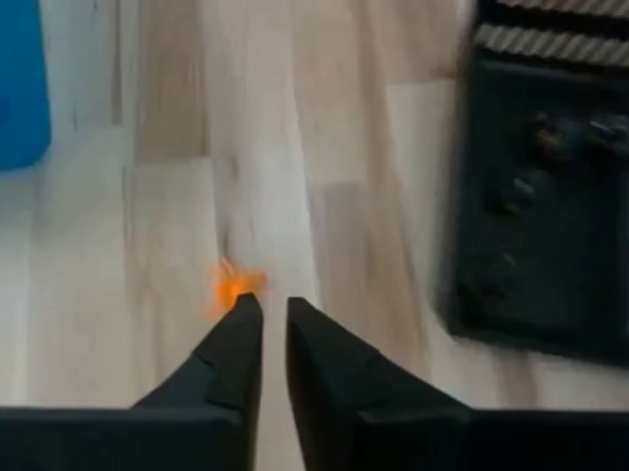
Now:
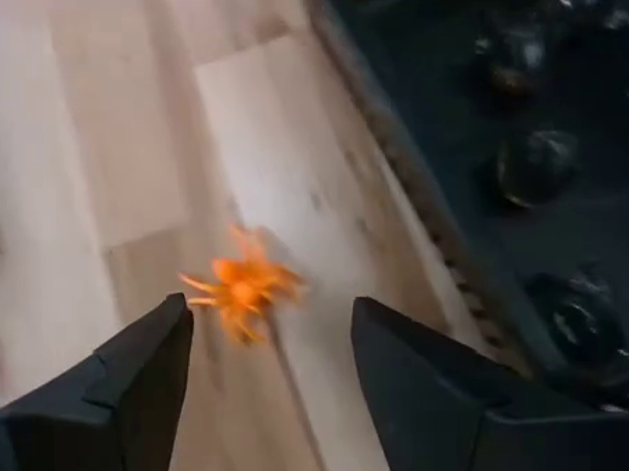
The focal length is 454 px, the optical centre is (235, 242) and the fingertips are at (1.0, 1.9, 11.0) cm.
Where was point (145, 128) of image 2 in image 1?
[347, 117]
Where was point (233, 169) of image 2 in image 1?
[401, 163]
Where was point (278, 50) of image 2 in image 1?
[443, 89]
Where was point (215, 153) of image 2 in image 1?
[391, 149]
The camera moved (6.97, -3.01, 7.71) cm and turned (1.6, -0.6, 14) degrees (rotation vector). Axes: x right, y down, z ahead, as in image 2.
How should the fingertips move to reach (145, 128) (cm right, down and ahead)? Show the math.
Same point in image 1: (347, 117)
Lens distortion: small
Without the rotation = (347, 117) rotated by (-1.6, 0.6, -14) degrees = (319, 106)
Shift in x = 319 - 145 = 174 px
Pixels from centre = 319 - 235 = 84 px
Depth = (focal length * move right - pixels from centre * move ahead) / shift = (454 * 6.97 - 84 * 7.71) / 174 = (3164.38 - 647.64) / 174 = 2516.74 / 174 = 14.5 cm
Right of the camera = (x - centre x) * depth / focal length = (145 - 235) * 14.5 / 454 = -2.9 cm
Down from the camera = (y - centre y) * depth / focal length = (128 - 242) * 14.5 / 454 = -3.6 cm
From the fingertips = (right, down, depth) - fingertips = (-2.9, -3.6, 14.5) - (1.0, 1.9, 11.0) = (-3.9, -5.5, 3.5) cm
Between the fingers? no
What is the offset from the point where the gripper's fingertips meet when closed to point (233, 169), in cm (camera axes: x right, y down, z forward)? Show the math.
Same point in image 1: (401, 163)
Lens distortion: small
Without the rotation = (401, 163) rotated by (-1.6, 0.6, -14) degrees = (383, 137)
Shift in x = 383 - 233 = 150 px
Pixels from centre = 383 - 235 = 148 px
Depth = (focal length * move right - pixels from centre * move ahead) / shift = (454 * 6.97 - 148 * 7.71) / 150 = (3164.38 - 1141.08) / 150 = 2023.3 / 150 = 13.5 cm
Right of the camera = (x - centre x) * depth / focal length = (233 - 235) * 13.5 / 454 = -0.1 cm
Down from the camera = (y - centre y) * depth / focal length = (169 - 242) * 13.5 / 454 = -2.2 cm
From the fingertips = (right, down, depth) - fingertips = (-0.1, -2.2, 13.5) - (1.0, 1.9, 11.0) = (-1.1, -4.1, 2.5) cm
Between the fingers? no
